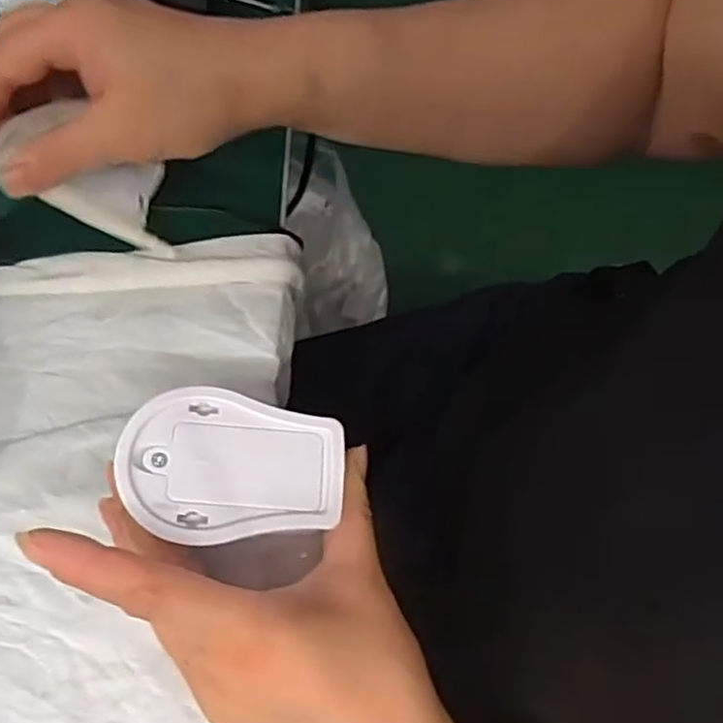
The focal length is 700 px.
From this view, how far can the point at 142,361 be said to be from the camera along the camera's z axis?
340 mm

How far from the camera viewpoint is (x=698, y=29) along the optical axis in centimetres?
31.1

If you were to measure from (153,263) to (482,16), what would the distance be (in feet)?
0.64

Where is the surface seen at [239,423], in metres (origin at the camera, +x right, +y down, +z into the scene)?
(-0.050, 0.025, 0.283)

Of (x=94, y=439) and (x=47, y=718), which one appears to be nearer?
(x=47, y=718)

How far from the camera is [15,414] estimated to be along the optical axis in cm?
32.4

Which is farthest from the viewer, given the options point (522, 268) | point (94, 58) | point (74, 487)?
point (522, 268)

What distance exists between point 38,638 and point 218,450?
117mm

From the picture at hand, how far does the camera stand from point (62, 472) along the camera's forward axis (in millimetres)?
314

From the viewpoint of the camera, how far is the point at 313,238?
0.88m

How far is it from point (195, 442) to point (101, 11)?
0.566 feet

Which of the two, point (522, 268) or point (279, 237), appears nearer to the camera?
point (279, 237)

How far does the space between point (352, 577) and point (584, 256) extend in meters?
1.05

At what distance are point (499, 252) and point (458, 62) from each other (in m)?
0.92

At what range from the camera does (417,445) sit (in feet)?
1.42

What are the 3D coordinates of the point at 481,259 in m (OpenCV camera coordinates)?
(0.200, -0.174, 1.223)

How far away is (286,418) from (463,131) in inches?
6.56

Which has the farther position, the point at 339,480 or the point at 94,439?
the point at 94,439

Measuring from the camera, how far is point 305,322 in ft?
3.06

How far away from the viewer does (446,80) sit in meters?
0.32

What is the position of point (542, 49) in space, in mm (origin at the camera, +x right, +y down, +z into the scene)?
(79, -137, 319)

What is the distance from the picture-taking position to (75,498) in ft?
1.02

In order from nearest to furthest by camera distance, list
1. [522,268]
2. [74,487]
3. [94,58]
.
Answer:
[94,58], [74,487], [522,268]
